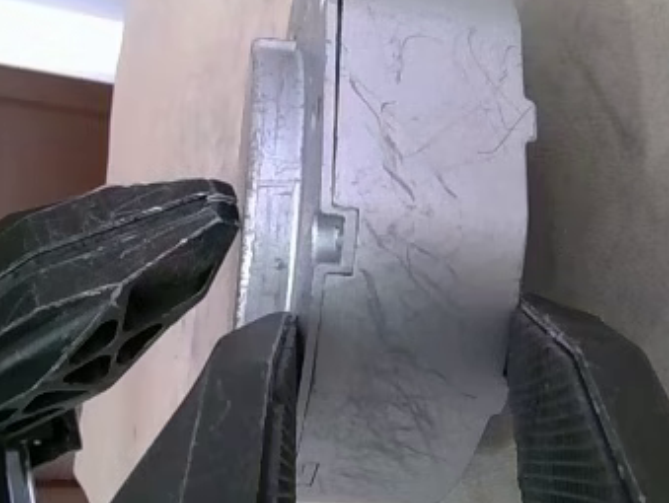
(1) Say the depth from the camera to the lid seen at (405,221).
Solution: 9.1 centimeters.
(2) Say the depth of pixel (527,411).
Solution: 8.8 centimeters.
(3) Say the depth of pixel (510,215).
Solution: 9.2 centimeters.
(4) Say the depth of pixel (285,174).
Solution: 10.5 centimeters.
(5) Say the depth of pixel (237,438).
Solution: 6.9 centimeters.
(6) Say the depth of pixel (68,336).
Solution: 11.9 centimeters.
